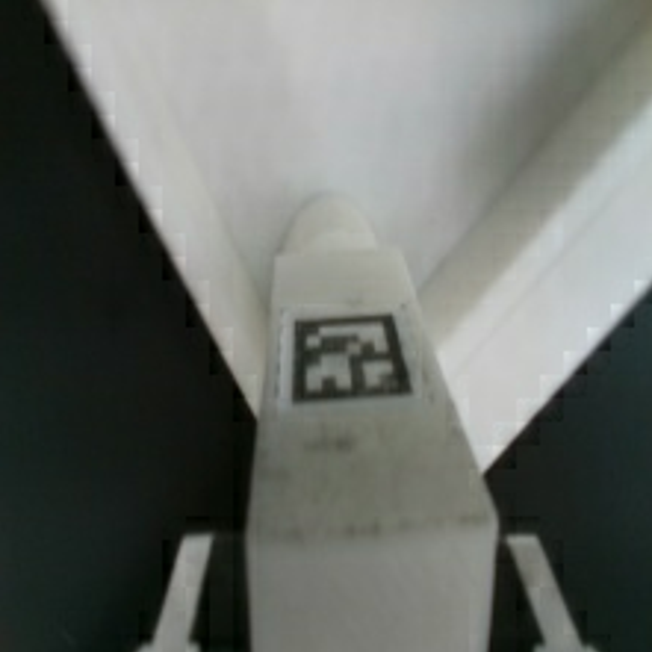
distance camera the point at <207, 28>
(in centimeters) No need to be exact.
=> approx. 13 cm
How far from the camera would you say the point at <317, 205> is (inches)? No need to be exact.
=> approx. 6 in
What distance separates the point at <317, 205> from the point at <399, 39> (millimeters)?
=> approx. 36 mm
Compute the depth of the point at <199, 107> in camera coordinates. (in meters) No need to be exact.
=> approx. 0.14 m
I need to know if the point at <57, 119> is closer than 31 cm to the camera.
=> yep
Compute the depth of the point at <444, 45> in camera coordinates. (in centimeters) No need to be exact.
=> approx. 14 cm
